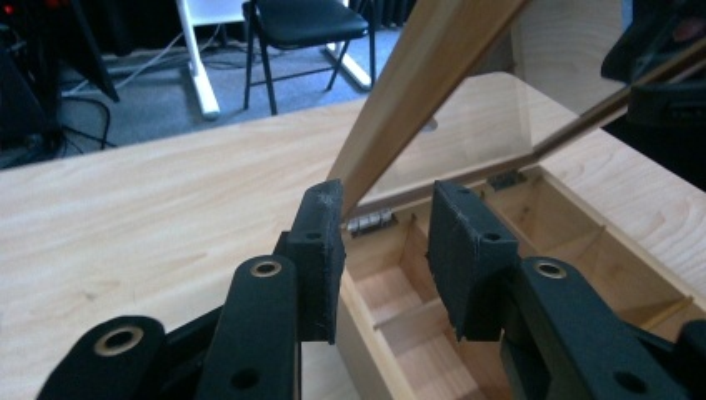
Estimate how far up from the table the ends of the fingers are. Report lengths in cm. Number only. 19.2
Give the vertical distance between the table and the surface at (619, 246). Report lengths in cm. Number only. 7.0
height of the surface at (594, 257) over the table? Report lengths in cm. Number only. 4.6
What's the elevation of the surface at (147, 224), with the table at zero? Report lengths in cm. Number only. 0.0
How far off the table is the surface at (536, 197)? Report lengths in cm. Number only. 5.4
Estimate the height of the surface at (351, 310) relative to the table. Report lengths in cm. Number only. 7.3
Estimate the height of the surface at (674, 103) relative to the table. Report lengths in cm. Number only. 18.4
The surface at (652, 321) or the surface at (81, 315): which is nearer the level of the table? surface at (81, 315)
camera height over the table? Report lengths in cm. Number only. 27.7
